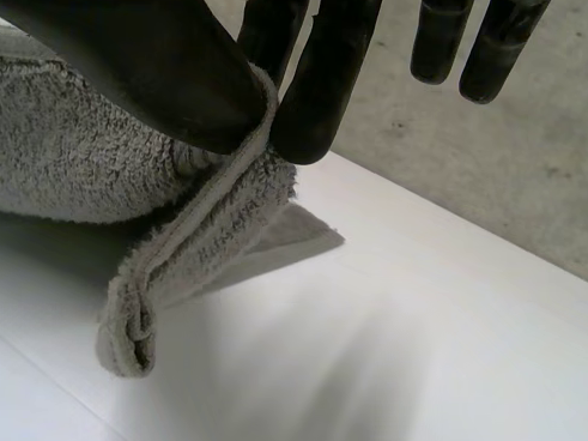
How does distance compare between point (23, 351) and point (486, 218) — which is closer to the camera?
point (23, 351)

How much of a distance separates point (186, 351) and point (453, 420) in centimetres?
19.3

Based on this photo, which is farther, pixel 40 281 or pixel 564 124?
pixel 564 124

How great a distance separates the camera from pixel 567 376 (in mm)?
417

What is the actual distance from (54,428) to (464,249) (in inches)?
18.21

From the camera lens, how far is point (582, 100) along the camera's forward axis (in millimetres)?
557

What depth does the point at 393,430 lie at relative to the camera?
1.028ft

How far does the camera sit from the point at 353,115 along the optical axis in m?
0.682

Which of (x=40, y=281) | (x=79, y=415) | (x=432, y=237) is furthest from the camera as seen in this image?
(x=432, y=237)

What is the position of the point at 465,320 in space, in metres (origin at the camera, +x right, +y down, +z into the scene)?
(0.158, 0.092, 0.439)

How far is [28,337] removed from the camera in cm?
27.4

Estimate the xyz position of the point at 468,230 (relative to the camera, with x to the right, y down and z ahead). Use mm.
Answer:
(230, 13, 620)

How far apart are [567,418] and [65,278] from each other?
391 mm

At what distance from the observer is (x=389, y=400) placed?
33.1cm

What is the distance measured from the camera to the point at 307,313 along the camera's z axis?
0.375 metres

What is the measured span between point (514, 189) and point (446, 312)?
0.861ft

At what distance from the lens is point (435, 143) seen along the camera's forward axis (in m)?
0.643

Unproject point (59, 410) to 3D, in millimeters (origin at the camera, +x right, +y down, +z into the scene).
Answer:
(-123, 99, 249)

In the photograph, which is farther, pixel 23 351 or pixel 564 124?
pixel 564 124

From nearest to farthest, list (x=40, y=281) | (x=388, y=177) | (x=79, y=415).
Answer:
(x=79, y=415) → (x=40, y=281) → (x=388, y=177)

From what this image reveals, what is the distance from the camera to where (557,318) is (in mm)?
499

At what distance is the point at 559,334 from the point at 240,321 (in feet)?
1.088

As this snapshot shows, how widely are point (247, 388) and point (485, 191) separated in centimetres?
46.2
